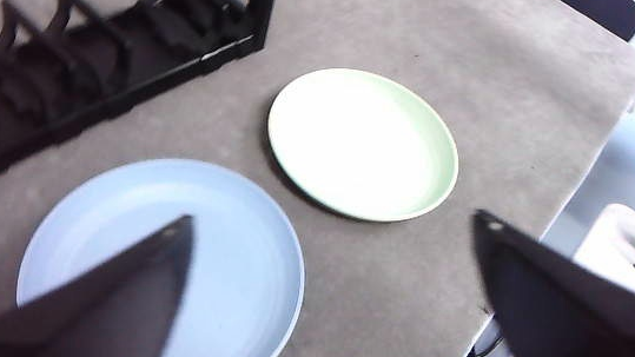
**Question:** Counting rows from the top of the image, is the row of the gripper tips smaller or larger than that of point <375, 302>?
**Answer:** smaller

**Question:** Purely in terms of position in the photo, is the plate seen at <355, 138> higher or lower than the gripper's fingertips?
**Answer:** higher

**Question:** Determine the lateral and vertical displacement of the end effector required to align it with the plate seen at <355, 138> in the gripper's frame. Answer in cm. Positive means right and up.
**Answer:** [2.3, -14.4]

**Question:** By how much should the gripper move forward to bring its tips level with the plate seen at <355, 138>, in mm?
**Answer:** 414

